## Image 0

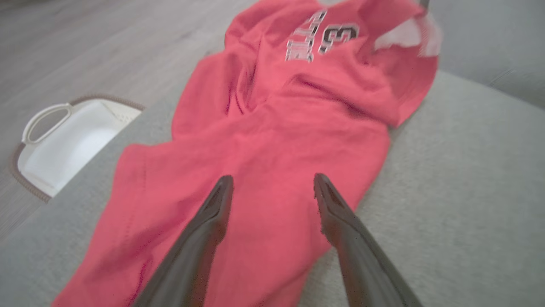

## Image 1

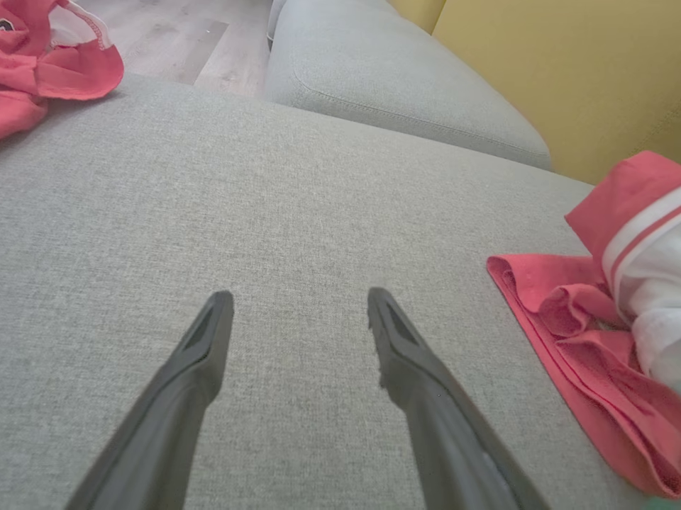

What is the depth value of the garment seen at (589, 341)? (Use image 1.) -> Approximately 8.2 in.
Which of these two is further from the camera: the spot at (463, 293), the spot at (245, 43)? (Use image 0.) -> The spot at (245, 43).
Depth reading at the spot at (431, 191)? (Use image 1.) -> Approximately 12.2 in.
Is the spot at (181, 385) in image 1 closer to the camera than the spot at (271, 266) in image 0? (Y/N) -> Y.
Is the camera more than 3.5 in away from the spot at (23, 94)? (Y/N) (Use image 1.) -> Y.
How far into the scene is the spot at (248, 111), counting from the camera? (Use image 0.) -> Approximately 6.7 in.
